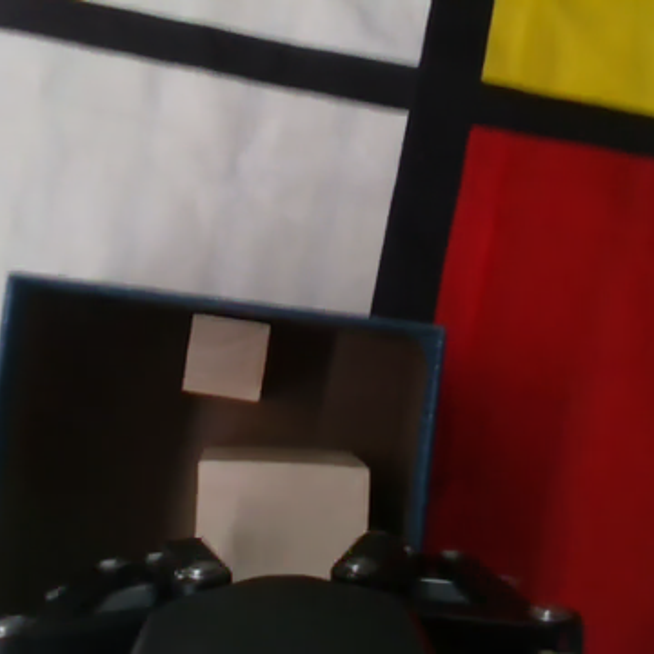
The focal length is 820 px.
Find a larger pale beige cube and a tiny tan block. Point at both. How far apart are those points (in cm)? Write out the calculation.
Larger pale beige cube: pixel (280, 496), depth ~ 27.7 cm
Tiny tan block: pixel (227, 342), depth ~ 31.2 cm
Offset in the image plane ~ 5.5 cm
Depth offset = 31.2 - 27.7 = 3.5 cm
Straight-line distance = sqrt(offset in the image plane**2 + depth offset**2) = sqrt(5.5**2 + 3.5**2) = 6.5 cm
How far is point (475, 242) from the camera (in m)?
0.350
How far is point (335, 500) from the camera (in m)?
0.278
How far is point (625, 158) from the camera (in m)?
0.356
